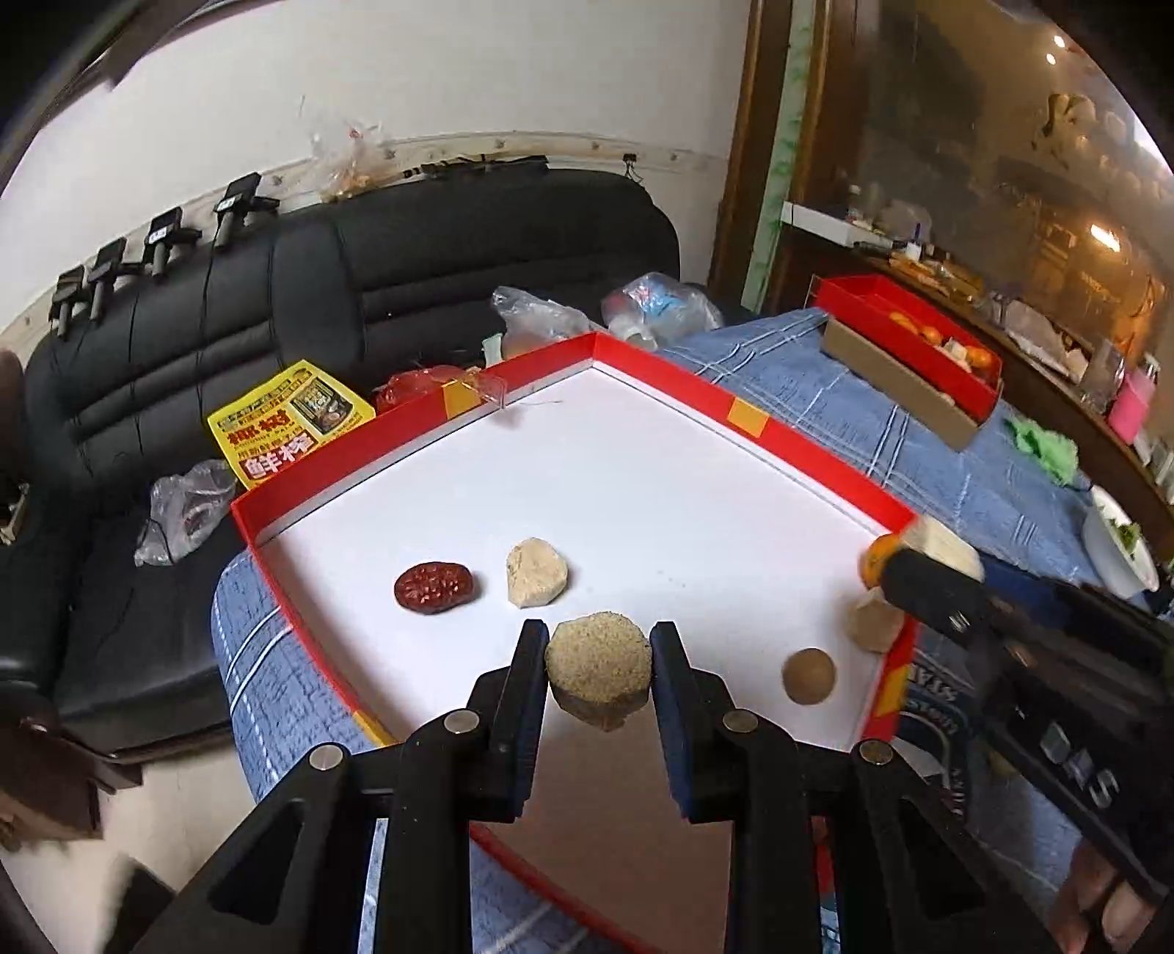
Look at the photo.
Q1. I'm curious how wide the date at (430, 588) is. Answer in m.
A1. Roughly 0.019 m.

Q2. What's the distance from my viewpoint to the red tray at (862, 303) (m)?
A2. I'd estimate 0.384 m.

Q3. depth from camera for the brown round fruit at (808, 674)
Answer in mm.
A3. It's 155 mm away.

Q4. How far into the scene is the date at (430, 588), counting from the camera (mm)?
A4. Close to 158 mm.

